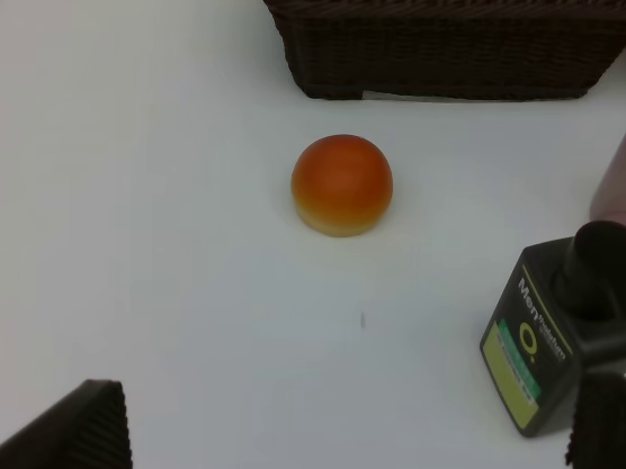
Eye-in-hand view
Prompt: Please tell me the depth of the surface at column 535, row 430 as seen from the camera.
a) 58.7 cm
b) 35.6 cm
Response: b

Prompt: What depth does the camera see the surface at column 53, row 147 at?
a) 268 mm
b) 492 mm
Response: b

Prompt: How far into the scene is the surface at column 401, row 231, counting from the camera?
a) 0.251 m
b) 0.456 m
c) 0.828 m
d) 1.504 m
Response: b

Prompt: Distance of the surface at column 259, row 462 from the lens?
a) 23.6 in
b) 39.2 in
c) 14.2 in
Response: c

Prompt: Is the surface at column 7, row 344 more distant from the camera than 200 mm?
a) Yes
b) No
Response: a

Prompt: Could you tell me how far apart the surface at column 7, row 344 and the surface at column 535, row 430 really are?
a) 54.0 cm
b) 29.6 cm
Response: b

